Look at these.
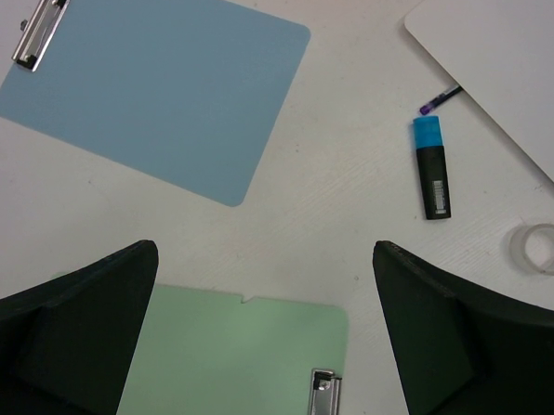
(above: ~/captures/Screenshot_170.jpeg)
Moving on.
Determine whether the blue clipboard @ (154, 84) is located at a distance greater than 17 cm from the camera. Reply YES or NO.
YES
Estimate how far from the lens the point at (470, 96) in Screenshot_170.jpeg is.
About 38.0 cm from the camera.
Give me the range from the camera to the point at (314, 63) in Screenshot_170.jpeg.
The point at (314, 63) in Screenshot_170.jpeg sits about 39.5 cm away.
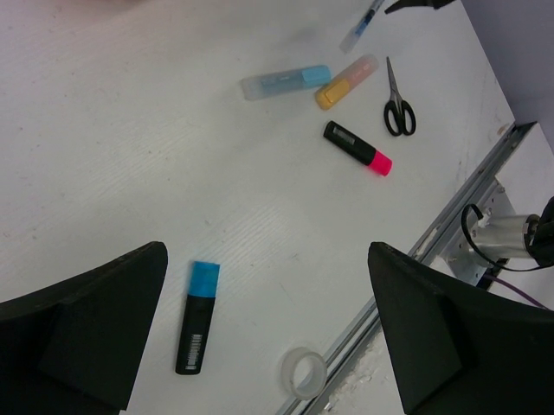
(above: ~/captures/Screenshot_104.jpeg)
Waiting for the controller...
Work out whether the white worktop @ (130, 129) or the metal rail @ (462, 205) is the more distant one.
the metal rail
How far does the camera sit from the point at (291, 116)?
39.7 cm from the camera.
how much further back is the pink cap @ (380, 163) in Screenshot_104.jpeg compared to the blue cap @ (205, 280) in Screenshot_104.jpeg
The pink cap @ (380, 163) in Screenshot_104.jpeg is farther by 11.8 cm.
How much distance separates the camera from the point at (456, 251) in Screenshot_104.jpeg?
I'd say 51.1 cm.
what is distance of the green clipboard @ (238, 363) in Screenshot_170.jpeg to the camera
Roughly 35.4 cm from the viewpoint.
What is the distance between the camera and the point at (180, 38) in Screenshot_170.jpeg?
40.8 cm from the camera.
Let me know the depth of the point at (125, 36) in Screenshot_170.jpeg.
It's about 41.2 cm away.
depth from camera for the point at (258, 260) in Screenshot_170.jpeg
Around 36.8 cm.
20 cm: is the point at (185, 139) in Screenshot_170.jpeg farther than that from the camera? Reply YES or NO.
YES
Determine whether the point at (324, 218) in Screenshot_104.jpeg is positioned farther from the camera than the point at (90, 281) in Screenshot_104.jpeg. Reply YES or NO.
YES
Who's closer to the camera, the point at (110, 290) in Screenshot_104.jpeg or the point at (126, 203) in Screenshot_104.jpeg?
The closer one is the point at (110, 290) in Screenshot_104.jpeg.
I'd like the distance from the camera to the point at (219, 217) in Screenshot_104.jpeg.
34.8 cm, roughly.
